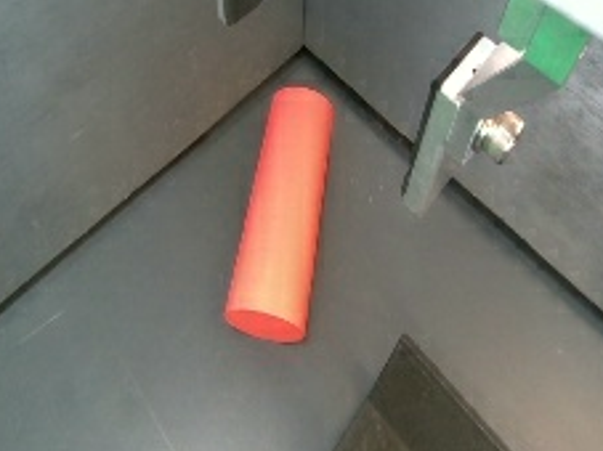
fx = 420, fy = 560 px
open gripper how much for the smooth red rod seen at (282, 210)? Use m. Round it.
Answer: 0.05 metres
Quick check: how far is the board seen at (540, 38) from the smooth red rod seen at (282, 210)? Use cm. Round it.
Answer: 21 centimetres
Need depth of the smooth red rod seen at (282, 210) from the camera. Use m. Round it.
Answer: 0.29 metres
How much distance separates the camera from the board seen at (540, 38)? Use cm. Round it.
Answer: 9 centimetres
